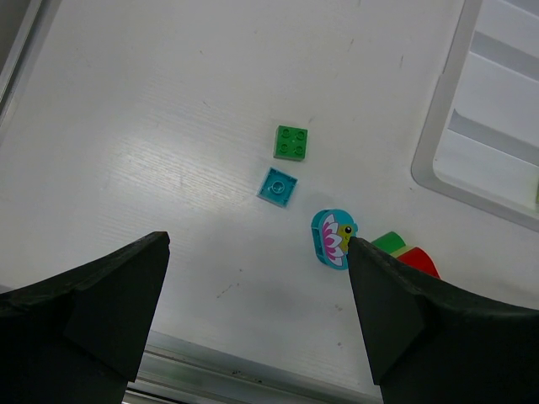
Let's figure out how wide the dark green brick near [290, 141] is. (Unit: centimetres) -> 3.2
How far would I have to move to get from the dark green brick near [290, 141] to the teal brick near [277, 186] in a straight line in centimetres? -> 4.9
